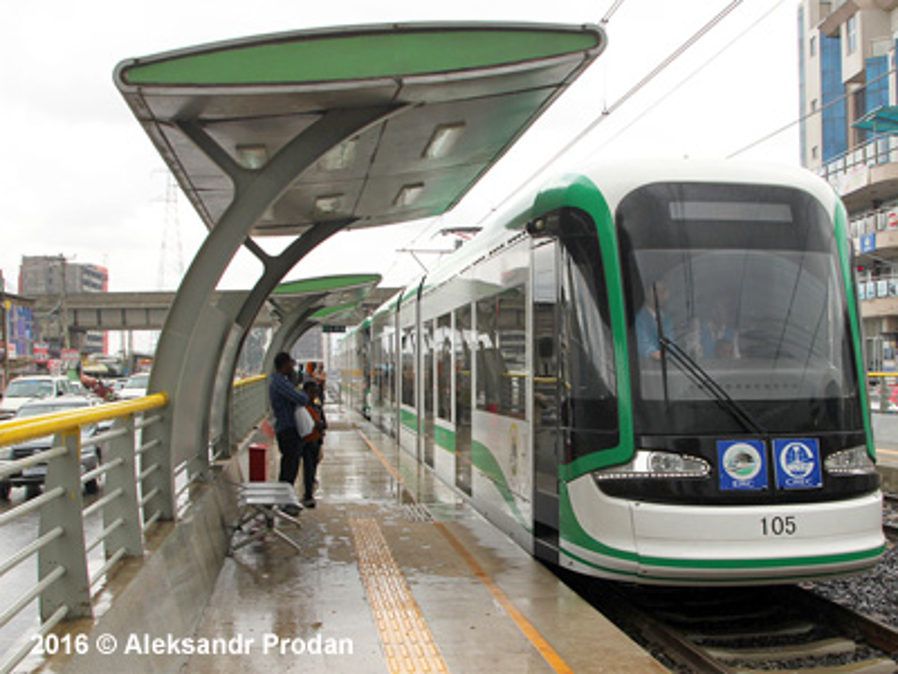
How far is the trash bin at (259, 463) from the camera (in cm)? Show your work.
Endpoints: (258, 444), (258, 482)
True size ≈ 39.7 cm
Apparent size = 482 - 444 = 38 px
Focal length ≈ 980 px
Distance from the camera = focal length · true size / apparent size = 980 · 39.7 / 38 = 1023.8 cm
